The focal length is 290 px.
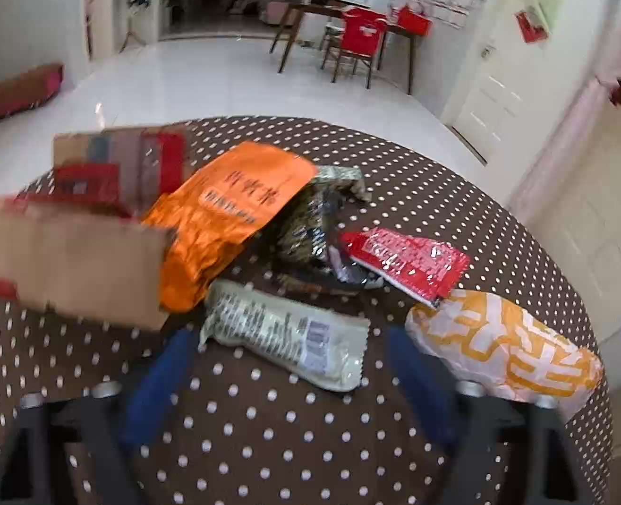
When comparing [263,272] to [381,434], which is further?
[263,272]

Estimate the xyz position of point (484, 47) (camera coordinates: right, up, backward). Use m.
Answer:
(1.535, 1.724, -1.686)

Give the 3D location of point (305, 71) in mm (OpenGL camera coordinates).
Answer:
(-19, 1783, -2472)

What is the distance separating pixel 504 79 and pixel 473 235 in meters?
2.466

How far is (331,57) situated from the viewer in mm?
2695

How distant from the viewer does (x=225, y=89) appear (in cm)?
186.9

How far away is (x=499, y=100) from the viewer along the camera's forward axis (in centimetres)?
175.6

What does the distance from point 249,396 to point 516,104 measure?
2521 millimetres

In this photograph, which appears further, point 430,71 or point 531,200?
point 430,71

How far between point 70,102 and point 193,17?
345.2 cm

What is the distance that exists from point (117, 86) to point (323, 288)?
2.694m

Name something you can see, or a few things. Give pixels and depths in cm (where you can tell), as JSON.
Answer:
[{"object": "pale wrapper", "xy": [285, 338], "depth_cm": 12.1}, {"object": "orange packet", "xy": [228, 216]}, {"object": "dotted counter", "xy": [285, 457]}]

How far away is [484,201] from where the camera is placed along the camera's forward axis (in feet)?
0.776

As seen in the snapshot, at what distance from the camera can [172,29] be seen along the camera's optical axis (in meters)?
3.155

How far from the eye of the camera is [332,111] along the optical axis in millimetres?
1932

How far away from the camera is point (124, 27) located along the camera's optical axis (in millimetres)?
2346

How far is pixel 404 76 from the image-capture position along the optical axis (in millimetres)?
2683

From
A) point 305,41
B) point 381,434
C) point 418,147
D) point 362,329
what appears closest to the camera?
point 381,434
